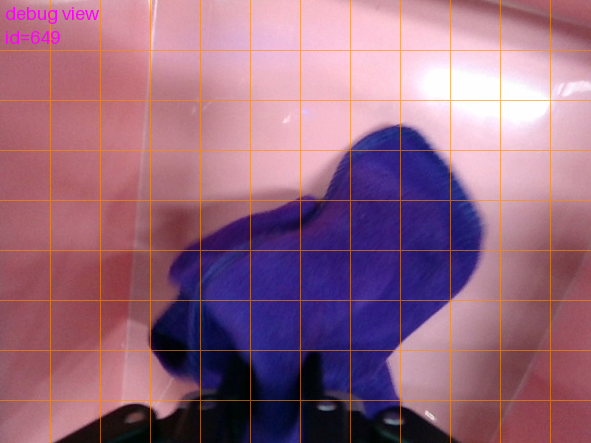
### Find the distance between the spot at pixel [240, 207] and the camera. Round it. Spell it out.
nineteen centimetres

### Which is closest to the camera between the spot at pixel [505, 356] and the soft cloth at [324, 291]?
the soft cloth at [324, 291]

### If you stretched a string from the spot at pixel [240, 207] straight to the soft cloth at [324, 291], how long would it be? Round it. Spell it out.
six centimetres

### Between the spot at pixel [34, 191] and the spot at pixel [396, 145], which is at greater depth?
the spot at pixel [396, 145]

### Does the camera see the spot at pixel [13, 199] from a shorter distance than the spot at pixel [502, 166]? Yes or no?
yes

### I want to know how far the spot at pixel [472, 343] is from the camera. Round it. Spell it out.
twenty-one centimetres

